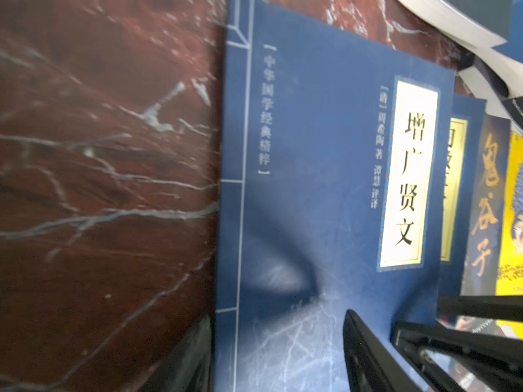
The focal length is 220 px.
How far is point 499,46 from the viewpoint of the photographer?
16.7 cm

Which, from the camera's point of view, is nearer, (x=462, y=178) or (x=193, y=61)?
(x=193, y=61)

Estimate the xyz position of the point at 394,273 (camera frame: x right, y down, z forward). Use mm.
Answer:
(75, 41, 118)

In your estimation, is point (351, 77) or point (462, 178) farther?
point (462, 178)

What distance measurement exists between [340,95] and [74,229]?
115mm

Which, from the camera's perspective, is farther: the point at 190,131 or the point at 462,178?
the point at 462,178

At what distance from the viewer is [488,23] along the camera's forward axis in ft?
0.484

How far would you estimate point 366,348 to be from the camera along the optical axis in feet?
0.224

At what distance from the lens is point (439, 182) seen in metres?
0.125

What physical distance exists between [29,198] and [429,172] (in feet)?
0.582

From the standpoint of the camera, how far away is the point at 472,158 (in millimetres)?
142

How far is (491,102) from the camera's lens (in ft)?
0.676

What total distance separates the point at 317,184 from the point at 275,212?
0.077ft

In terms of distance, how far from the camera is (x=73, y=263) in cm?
7.8

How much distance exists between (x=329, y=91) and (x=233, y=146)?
5.2 cm

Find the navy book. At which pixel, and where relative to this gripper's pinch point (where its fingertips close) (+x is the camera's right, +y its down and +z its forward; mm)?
[322,203], offset (21, -47, 6)

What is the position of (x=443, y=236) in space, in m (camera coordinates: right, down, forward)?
(0.125, 0.026, 0.141)

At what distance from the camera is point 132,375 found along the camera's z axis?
88mm
